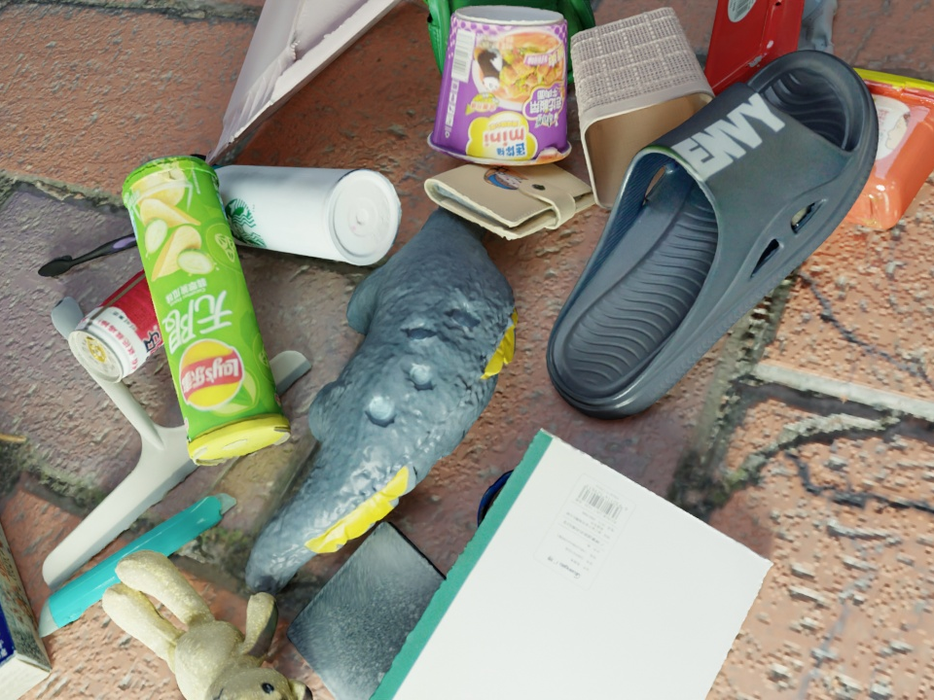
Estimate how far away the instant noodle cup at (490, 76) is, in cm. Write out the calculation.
Edge pixels: (498, 6), (498, 165)
Physical size parallel to the image plane ≈ 11.9 cm
Apparent size = 165 - 6 = 159 px
Focal length ≈ 890 px
Depth = focal length · physical size / apparent size = 890 · 11.9 / 159 = 66.6 cm
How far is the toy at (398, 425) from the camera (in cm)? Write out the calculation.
Edge pixels: (460, 219), (273, 595)
Physical size parallel to the image plane ≈ 28.4 cm
Apparent size = √((460 - 273)² + (595 - 219)²) = 420 px
Depth = focal length · physical size / apparent size = 890 · 28.4 / 420 = 60.2 cm
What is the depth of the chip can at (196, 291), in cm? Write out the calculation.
Edge pixels: (158, 158), (247, 455)
Physical size parallel to the image plane ≈ 22.3 cm
Apparent size = √((247 - 158)² + (455 - 158)²) = 310 px
Depth = focal length · physical size / apparent size = 890 · 22.3 / 310 = 64.0 cm
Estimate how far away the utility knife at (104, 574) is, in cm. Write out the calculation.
Edge pixels: (39, 624), (228, 495)
Physical size parallel to the image plane ≈ 16.1 cm
Apparent size = √((228 - 39)² + (624 - 495)²) = 229 px
Depth = focal length · physical size / apparent size = 890 · 16.1 / 229 = 62.6 cm
